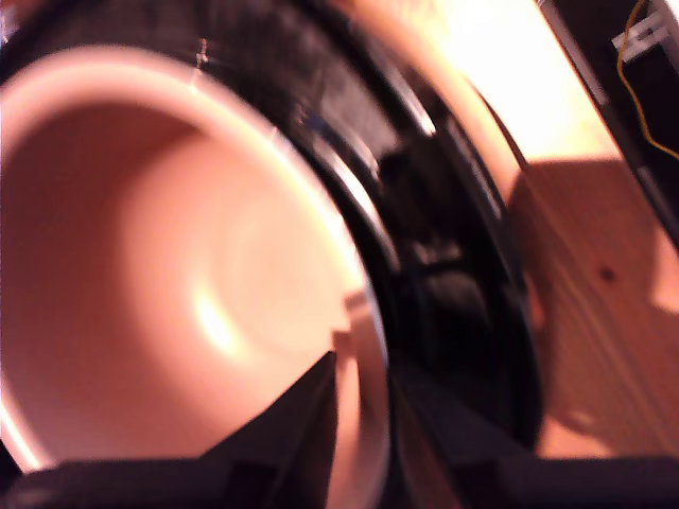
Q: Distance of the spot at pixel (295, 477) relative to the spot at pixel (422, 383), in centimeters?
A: 3.6 cm.
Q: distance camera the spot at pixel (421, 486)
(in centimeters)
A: 9.8 cm.
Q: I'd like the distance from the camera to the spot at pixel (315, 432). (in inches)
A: 3.9 in.
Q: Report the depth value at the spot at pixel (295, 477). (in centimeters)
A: 8.5 cm.
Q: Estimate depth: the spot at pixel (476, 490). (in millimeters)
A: 64 mm.
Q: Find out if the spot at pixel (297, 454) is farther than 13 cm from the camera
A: No.
